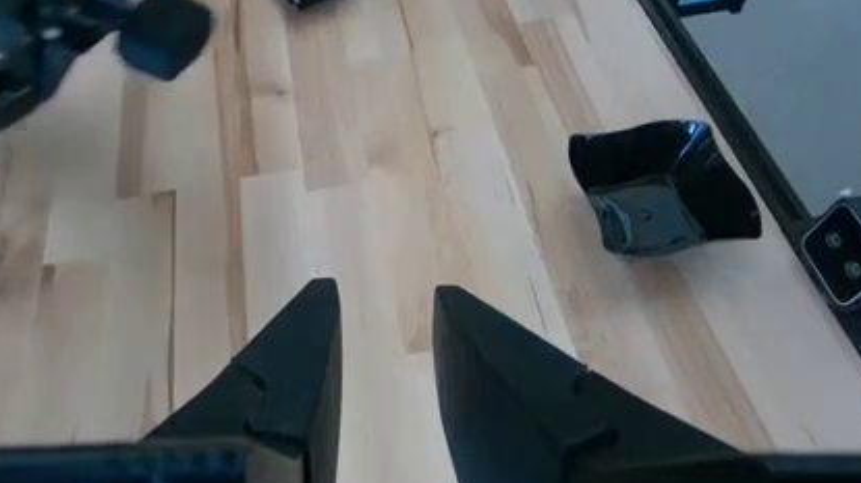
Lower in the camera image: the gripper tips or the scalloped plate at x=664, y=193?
the gripper tips

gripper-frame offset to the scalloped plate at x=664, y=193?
right by 19.0 cm; down by 8.2 cm; forward by 28.4 cm

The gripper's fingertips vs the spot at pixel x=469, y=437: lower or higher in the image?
higher

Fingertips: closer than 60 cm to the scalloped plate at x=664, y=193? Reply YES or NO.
YES

